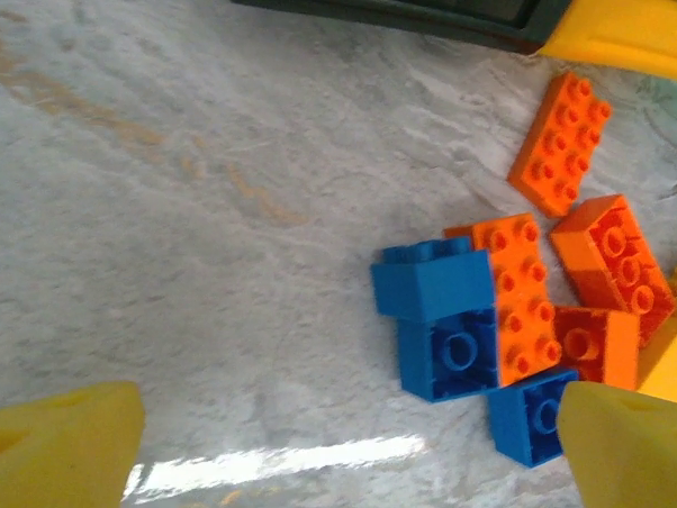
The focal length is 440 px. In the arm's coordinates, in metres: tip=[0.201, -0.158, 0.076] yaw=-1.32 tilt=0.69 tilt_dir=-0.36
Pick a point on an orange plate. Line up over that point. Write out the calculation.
Orange plate: at (560, 139)
Spot straight below the gripper: (270, 361)
Offset right in the image ≈ 0.127 m
Offset up in the image ≈ 0.090 m
Image right, in the arm's axes = (cos(yaw), sin(yaw)) = (cos(-1.32), sin(-1.32)) = (0.248, -0.969)
Image up, in the arm's axes = (-sin(yaw), cos(yaw)) = (0.969, 0.248)
Move = offset right * image right + offset up * image up = 0.127 * (0.248, -0.969) + 0.090 * (0.969, 0.248) = (0.119, -0.101) m
Goal = tip + move = (0.201, -0.158) + (0.119, -0.101) = (0.320, -0.259) m
Distance to move = sqrt(0.119^2 + (-0.101)^2) = 0.156 m
Lined up before the move (within 0.02 m)? 0.156 >= 0.02, so no
